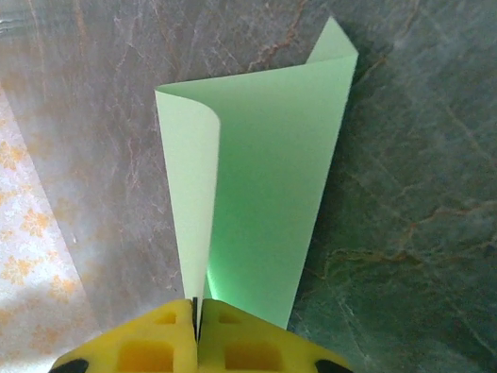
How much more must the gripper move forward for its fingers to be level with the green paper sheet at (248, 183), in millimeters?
24 millimeters
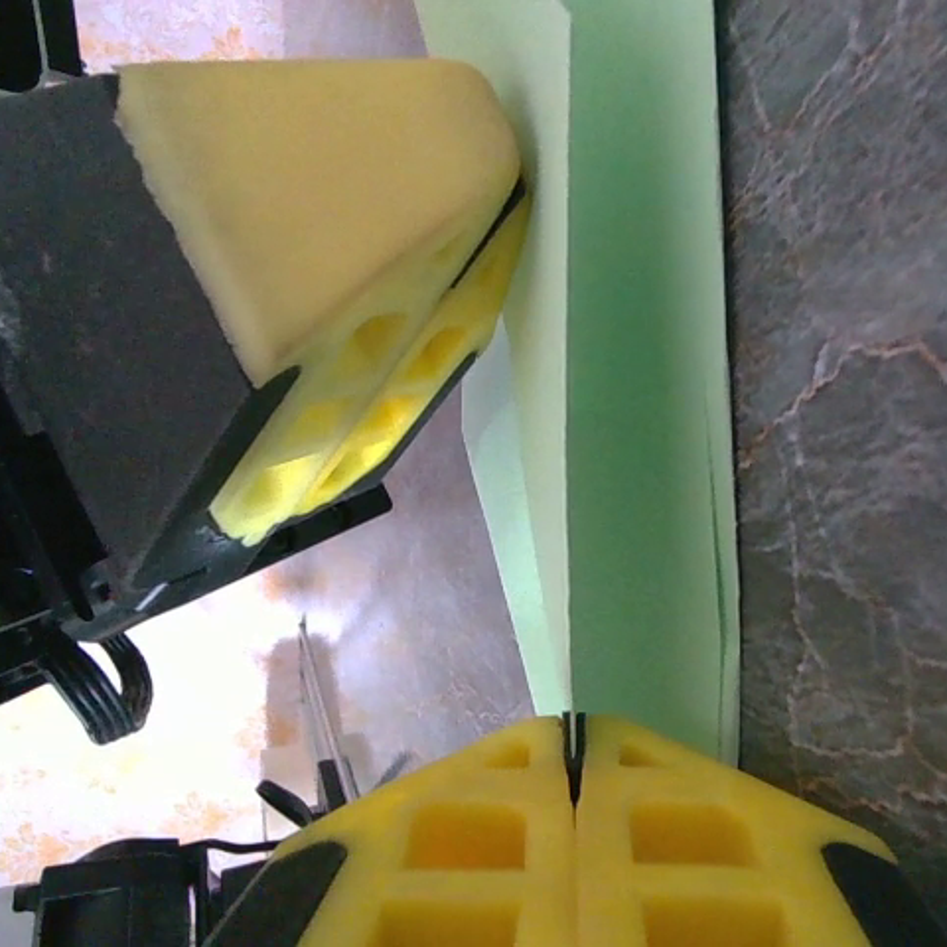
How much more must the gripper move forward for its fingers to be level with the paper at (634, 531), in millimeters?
10 millimeters
